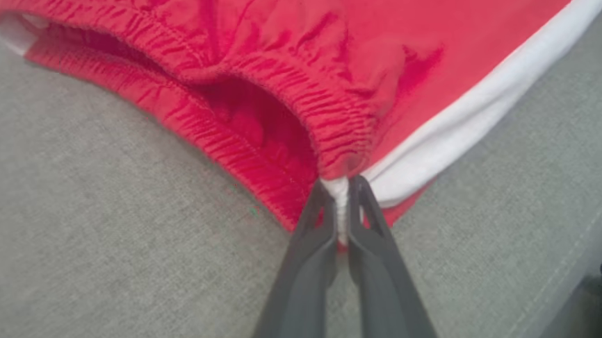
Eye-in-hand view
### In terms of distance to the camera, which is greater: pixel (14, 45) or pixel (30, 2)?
Pixel (14, 45).

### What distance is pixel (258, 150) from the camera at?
Approx. 0.139 meters.

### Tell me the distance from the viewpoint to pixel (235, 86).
Approx. 0.141 meters.

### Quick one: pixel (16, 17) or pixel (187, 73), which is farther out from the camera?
Pixel (16, 17).

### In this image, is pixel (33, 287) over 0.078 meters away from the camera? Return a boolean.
True

